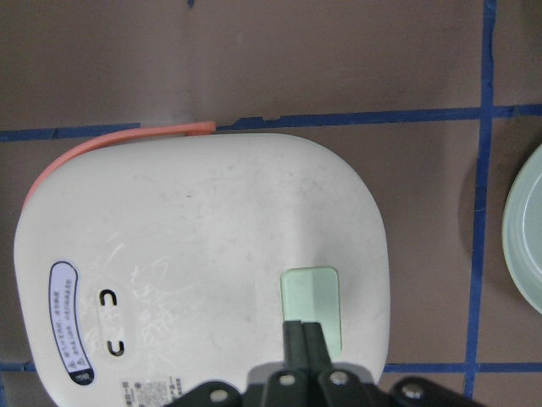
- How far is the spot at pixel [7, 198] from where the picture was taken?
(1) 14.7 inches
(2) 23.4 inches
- (1)
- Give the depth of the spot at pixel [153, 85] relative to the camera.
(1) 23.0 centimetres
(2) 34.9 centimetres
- (2)
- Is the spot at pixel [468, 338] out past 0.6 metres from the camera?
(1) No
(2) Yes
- (1)
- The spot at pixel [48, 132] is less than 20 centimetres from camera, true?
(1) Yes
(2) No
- (2)
